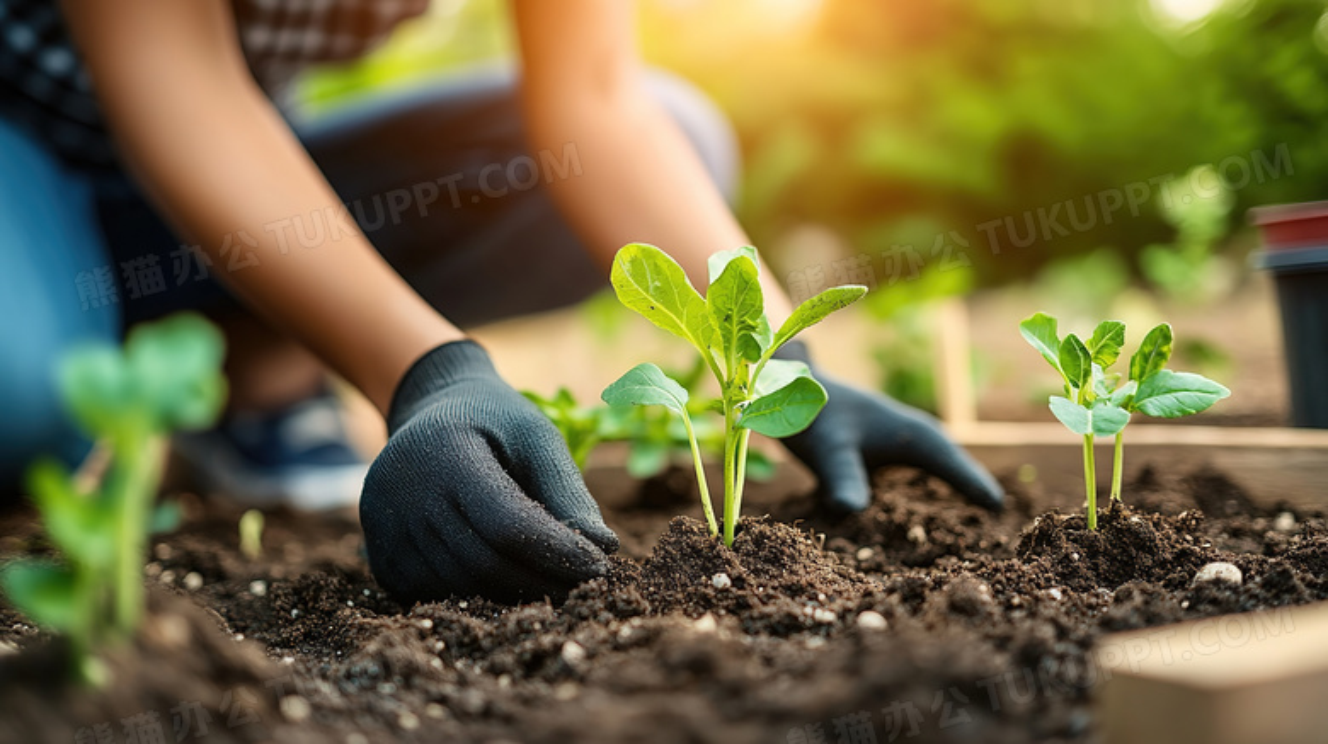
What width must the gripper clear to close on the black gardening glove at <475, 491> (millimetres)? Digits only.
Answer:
106
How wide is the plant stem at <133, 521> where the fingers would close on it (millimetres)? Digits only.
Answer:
8
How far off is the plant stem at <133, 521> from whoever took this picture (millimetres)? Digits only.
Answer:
399
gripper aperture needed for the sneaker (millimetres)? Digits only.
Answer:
93
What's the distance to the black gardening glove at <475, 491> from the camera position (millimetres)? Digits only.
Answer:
596
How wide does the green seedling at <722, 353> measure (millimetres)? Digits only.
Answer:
128
